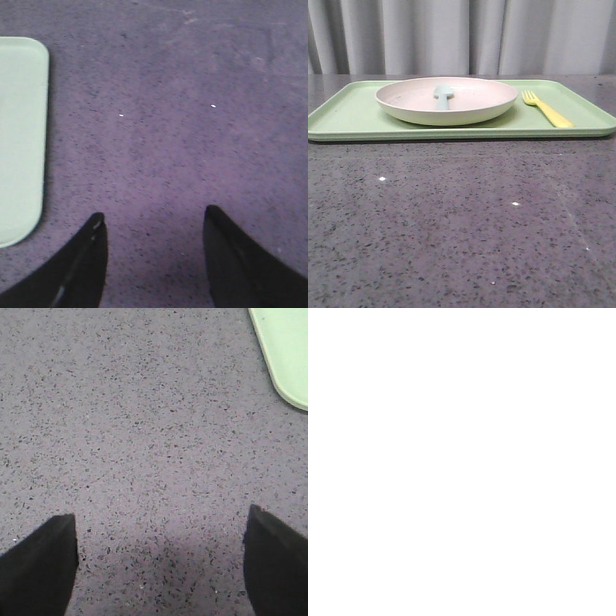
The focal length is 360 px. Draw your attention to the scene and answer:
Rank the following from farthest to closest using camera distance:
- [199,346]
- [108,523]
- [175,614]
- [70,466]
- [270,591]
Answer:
[199,346]
[70,466]
[108,523]
[175,614]
[270,591]

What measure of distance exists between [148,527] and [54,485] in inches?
3.04

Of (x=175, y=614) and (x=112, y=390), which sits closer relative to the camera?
(x=175, y=614)

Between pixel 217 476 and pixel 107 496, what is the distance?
0.272 ft

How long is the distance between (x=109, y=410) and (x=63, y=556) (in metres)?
0.207

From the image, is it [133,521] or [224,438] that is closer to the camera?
[133,521]

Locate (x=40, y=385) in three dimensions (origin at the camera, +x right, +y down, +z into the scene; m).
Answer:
(-0.097, -0.066, 0.307)

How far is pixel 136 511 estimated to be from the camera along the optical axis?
0.254 m

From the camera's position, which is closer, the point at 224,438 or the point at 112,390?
the point at 224,438

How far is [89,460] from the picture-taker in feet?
0.896

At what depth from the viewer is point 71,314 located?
13.69 inches

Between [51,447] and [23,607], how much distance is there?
0.696ft

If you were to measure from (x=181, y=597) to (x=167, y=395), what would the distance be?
0.160 meters

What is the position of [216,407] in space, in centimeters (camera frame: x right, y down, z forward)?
(5.2, -4.6, 29.5)

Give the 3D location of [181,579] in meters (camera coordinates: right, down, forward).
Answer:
(0.018, 0.076, 0.233)

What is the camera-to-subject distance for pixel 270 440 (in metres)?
0.280

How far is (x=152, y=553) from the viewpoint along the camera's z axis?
0.241 meters

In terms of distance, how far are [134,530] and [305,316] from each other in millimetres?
263

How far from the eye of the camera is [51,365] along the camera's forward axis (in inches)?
12.53

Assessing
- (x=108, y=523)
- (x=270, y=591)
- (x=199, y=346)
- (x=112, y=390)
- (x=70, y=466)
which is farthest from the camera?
(x=199, y=346)

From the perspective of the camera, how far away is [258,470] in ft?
0.881

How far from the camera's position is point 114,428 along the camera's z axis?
0.286 m

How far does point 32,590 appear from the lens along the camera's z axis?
82 millimetres
